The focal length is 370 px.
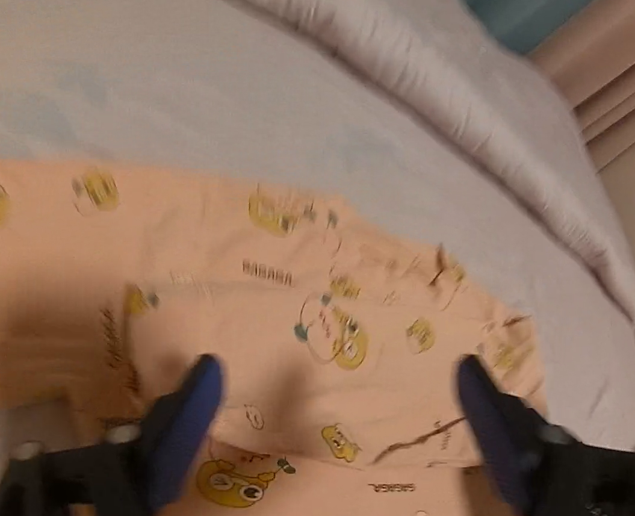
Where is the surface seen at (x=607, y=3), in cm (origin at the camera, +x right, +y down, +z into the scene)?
(97.2, -90.1, 75.7)

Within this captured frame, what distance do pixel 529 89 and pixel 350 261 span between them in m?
0.806

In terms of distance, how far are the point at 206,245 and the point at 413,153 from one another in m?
0.272

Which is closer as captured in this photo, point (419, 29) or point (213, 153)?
point (213, 153)

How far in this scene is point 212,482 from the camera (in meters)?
0.145

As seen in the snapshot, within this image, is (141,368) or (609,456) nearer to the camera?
(609,456)

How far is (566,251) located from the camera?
56.6 centimetres

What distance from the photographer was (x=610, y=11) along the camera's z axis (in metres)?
0.778

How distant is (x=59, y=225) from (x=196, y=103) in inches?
5.66

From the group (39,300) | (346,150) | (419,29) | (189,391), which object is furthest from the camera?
(419,29)

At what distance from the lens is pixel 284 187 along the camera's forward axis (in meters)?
0.262

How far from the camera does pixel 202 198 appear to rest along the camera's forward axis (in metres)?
0.219

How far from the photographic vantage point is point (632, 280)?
656mm

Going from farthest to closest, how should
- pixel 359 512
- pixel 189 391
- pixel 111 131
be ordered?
pixel 111 131, pixel 359 512, pixel 189 391

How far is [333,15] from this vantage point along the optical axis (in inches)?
13.02

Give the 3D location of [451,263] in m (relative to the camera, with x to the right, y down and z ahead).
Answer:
(0.121, 0.005, 0.322)

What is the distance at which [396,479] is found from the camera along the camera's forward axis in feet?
0.634

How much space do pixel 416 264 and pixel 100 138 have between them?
251 mm

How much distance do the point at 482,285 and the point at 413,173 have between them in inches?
5.28

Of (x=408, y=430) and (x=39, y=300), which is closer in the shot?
(x=39, y=300)

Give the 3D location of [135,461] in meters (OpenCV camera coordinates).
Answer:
(-0.043, 0.046, 0.069)

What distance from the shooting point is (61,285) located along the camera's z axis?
0.487 ft

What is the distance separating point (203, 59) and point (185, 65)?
0.074ft
